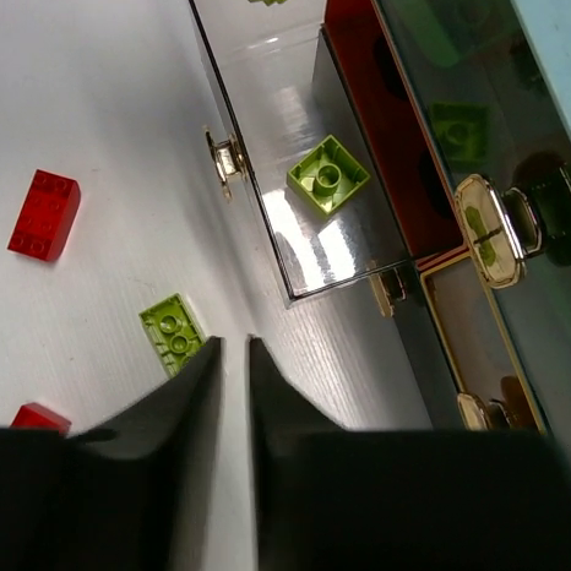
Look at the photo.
To tow the gold knobs @ (488,219) toward the nearer side edge of the picture, do you pull it right?
Answer:
yes
Should a person facing the camera turn left to look at the gold knobs @ (488,219)?
Answer:
yes
